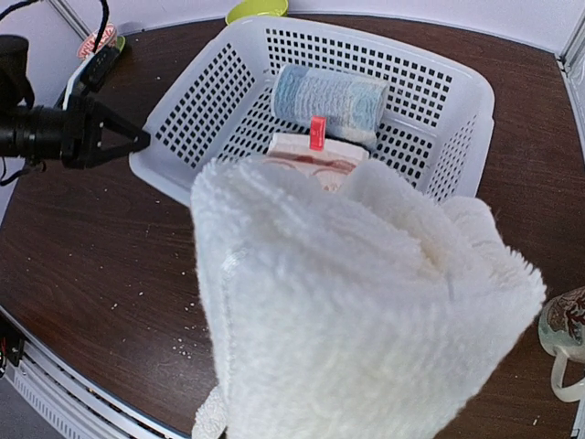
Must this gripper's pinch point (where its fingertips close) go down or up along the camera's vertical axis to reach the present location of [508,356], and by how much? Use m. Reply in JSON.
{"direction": "down", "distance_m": 0.101}

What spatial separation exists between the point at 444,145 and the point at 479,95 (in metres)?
0.08

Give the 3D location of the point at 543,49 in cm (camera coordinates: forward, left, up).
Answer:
(39.5, -46.5, 31.7)

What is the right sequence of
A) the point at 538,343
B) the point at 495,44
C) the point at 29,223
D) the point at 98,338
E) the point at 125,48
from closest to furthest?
the point at 538,343 < the point at 98,338 < the point at 495,44 < the point at 29,223 < the point at 125,48

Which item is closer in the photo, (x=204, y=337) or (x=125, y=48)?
(x=204, y=337)

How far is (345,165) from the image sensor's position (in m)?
0.34

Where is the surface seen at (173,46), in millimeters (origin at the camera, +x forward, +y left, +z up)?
(547, 260, 360)

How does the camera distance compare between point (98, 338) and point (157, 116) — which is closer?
point (157, 116)

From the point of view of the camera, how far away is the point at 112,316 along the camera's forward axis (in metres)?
0.37

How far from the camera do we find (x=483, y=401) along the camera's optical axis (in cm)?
25.7

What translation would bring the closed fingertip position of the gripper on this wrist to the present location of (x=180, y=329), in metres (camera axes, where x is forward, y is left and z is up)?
(0.256, 0.145, -0.083)

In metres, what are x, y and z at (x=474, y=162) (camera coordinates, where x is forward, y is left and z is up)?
(0.227, -0.148, 0.046)

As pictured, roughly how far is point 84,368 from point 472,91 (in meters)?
0.62

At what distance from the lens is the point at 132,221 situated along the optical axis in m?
0.41

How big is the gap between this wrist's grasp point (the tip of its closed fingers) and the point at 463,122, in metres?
0.31

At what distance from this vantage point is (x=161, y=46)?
558 millimetres

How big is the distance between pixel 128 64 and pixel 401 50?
0.58 metres

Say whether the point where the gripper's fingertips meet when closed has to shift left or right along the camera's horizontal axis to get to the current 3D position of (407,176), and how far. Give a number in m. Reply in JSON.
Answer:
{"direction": "right", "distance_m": 0.128}

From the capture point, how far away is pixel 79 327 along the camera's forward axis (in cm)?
37.4

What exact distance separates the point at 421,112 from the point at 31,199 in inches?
29.25

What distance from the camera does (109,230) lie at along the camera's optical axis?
1.371 ft

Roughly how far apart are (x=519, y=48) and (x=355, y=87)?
373 millimetres

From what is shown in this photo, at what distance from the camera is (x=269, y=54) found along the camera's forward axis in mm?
394

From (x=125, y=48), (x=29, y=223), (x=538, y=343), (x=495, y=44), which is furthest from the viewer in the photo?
(x=125, y=48)

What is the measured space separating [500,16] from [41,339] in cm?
99.4

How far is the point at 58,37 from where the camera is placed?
23.11 inches

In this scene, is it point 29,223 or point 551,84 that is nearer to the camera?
point 551,84
